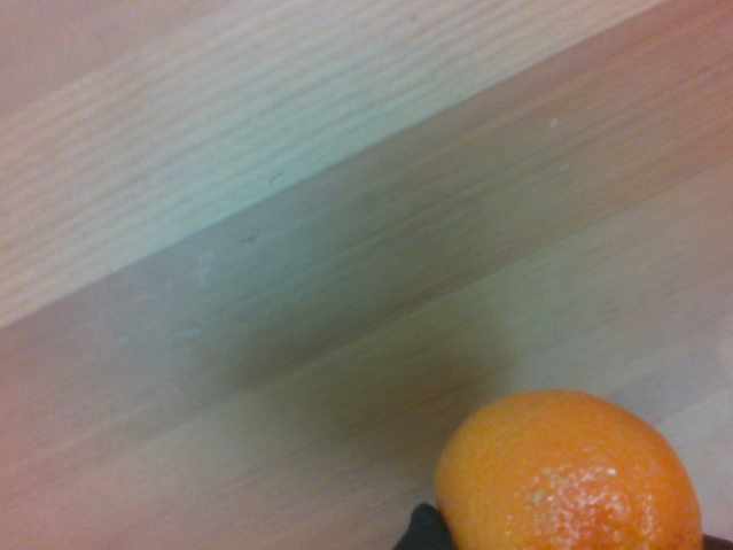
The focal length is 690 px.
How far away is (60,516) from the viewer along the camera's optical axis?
15.7cm

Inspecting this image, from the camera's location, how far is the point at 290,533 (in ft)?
0.54

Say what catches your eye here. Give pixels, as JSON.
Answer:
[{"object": "tangerine", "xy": [569, 477]}]

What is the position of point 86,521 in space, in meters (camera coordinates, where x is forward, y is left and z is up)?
(0.158, 0.063, -0.056)

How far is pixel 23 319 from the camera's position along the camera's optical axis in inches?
5.82

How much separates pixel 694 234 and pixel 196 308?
0.11 meters

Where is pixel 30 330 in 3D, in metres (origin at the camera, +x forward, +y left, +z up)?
(0.148, 0.071, -0.012)

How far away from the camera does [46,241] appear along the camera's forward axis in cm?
14.5

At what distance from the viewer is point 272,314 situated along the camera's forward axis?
153mm

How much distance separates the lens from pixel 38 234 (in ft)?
0.47

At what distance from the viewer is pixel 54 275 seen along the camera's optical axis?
0.15 m

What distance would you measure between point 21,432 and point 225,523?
49mm

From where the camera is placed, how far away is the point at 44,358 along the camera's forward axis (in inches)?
5.90
